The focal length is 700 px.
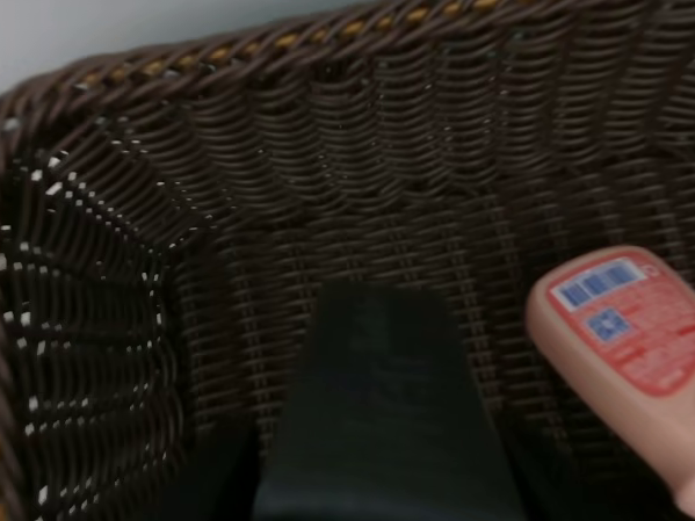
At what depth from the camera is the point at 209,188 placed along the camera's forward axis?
263mm

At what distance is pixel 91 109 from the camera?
21.6 cm

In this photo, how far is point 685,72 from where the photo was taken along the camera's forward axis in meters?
0.235

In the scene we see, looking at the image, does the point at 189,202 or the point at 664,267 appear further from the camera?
the point at 189,202

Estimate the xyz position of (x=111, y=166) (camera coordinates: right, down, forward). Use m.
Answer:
(-0.079, -0.032, 0.240)

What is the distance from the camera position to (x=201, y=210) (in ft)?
0.898

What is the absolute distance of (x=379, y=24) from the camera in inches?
8.13

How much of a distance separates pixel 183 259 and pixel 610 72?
172mm

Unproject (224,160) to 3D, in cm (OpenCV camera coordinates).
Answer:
(-4.3, -3.5, 24.9)

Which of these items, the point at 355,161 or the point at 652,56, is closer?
the point at 652,56

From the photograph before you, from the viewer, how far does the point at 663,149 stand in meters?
0.272

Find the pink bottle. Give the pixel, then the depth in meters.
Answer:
(632, 338), 0.223 meters

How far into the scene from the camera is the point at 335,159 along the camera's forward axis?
25.5 centimetres

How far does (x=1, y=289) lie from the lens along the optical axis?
201 millimetres

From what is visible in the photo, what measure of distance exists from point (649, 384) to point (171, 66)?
0.172m

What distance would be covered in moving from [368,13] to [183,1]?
0.100 meters

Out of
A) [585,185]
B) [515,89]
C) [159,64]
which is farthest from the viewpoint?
[585,185]

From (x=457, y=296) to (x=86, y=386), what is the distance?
0.136 metres
